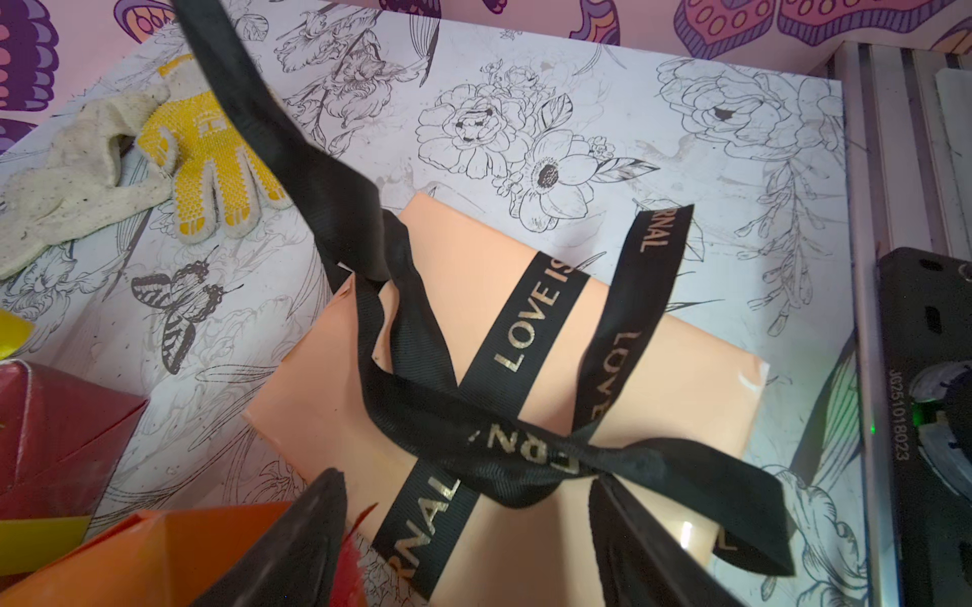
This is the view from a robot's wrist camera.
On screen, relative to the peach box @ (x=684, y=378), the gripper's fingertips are lower.
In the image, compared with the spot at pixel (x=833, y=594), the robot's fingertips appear higher.
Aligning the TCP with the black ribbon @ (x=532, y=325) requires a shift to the right.
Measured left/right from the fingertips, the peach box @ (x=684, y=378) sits 7.7 centimetres to the right.
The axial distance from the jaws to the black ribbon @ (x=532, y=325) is 6.0 centimetres.
